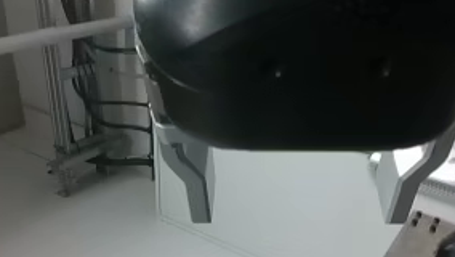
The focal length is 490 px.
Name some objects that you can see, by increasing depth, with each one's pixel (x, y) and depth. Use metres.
metal rod: [68, 73], 1.936 m
metal rod: [92, 146], 2.113 m

